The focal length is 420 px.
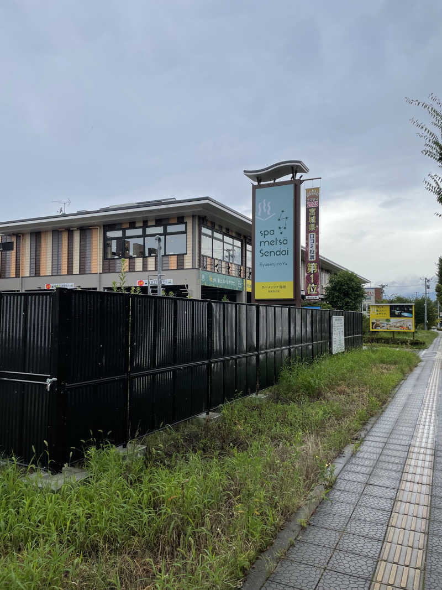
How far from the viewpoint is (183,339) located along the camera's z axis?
6.16 meters

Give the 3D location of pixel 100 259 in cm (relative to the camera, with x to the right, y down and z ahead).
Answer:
(-782, -229, 2722)

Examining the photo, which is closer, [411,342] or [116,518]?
[116,518]

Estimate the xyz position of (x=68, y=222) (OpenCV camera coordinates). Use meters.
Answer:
(-9.89, -4.70, 27.28)

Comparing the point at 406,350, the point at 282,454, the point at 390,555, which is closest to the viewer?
the point at 390,555

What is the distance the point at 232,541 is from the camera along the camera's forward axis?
2.99 metres

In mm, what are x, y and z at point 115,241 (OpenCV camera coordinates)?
(-6869, -3479, 27266)

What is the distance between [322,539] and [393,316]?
2395 centimetres

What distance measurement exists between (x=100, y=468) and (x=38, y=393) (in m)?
1.00

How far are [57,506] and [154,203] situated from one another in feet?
76.9

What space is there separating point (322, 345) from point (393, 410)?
211 inches

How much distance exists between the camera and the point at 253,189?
637 inches

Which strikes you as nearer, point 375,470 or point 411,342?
point 375,470

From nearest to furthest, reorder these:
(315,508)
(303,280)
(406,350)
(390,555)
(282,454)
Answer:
(390,555) → (315,508) → (282,454) → (406,350) → (303,280)

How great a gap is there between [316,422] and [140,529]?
3.62 meters

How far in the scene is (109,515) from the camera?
10.3 feet

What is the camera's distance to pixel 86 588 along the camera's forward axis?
2.53m

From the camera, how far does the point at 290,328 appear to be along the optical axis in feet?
34.4

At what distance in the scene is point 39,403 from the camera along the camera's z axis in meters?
4.28

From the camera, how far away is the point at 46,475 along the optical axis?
13.4ft

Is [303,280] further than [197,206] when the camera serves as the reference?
Yes

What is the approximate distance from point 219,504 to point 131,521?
2.44 ft

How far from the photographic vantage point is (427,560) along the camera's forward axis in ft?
9.95
